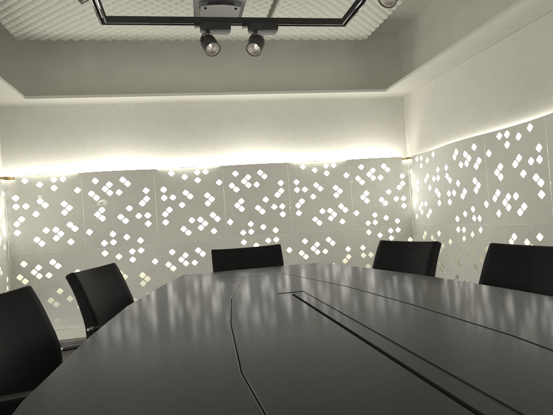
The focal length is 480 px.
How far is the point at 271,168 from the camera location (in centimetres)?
434

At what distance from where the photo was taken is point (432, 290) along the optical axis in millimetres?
1478

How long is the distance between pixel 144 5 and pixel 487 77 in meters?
2.53

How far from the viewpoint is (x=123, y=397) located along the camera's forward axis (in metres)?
0.73

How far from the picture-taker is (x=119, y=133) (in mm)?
4252

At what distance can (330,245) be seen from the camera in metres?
4.42

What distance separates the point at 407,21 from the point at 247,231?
2.48 m

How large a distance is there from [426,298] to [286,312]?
1.33 ft

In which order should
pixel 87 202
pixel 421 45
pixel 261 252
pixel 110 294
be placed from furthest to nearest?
pixel 421 45
pixel 87 202
pixel 261 252
pixel 110 294

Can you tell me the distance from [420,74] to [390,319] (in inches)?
131

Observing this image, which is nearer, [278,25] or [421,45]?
[278,25]

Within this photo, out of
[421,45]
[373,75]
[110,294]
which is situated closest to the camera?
[110,294]

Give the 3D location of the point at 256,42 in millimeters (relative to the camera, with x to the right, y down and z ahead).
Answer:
(-114, -958, 2780)

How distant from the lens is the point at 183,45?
4387 millimetres

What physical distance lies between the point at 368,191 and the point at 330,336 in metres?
3.62

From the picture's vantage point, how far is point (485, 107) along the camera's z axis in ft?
11.6

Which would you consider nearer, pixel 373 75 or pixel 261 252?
pixel 261 252

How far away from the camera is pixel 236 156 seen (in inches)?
175

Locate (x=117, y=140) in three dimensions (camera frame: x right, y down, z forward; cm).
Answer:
(-141, -59, 425)

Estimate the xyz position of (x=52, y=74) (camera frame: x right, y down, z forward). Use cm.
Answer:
(-195, -115, 416)

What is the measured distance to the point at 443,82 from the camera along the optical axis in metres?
4.05

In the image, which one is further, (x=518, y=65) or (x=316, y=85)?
(x=316, y=85)

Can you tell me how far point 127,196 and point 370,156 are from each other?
232 centimetres
